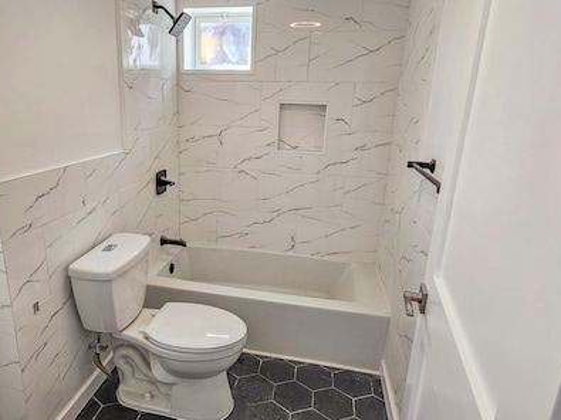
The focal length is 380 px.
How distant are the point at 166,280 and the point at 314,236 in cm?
110

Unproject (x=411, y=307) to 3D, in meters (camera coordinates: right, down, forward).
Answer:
(0.35, 0.26, 1.06)

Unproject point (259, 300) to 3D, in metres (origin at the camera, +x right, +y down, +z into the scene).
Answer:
(-0.13, 0.50, 2.10)

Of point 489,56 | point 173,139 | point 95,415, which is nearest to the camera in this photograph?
point 489,56

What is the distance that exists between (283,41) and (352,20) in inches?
17.0

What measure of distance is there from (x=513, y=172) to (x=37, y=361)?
1.59 metres

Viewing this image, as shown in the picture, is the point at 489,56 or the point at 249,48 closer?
the point at 489,56

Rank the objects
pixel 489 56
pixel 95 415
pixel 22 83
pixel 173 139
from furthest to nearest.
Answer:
pixel 173 139 > pixel 95 415 > pixel 22 83 > pixel 489 56

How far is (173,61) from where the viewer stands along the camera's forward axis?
2411mm

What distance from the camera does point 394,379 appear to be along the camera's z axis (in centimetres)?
186

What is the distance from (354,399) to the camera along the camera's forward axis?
194 cm

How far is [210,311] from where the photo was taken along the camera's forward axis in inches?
70.5

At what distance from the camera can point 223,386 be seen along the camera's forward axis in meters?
1.77

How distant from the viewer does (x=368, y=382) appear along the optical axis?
2070mm

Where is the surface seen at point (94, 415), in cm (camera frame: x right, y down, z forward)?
(-86, 94, 164)

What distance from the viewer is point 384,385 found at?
6.55ft

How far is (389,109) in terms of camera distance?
2465 mm

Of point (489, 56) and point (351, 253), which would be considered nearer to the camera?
point (489, 56)

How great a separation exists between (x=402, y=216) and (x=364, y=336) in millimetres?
687

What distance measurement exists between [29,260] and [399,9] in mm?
2346

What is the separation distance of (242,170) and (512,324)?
2230mm

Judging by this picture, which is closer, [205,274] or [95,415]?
[95,415]

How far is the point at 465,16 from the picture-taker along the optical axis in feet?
4.22
